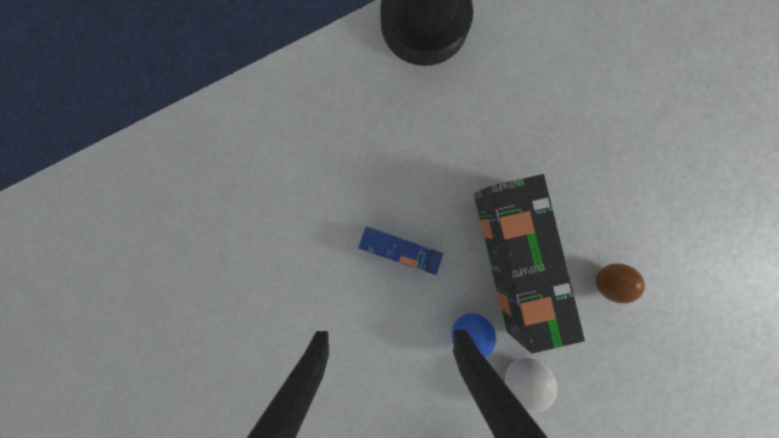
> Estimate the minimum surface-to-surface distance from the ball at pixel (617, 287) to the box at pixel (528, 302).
roughly 4.5 centimeters
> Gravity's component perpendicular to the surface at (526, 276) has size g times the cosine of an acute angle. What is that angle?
roughly 0 degrees
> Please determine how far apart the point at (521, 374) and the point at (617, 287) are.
roughly 11.4 centimeters
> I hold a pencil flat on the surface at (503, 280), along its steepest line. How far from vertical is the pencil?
roughly 0 degrees
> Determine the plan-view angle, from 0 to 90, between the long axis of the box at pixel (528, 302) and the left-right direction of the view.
roughly 77 degrees
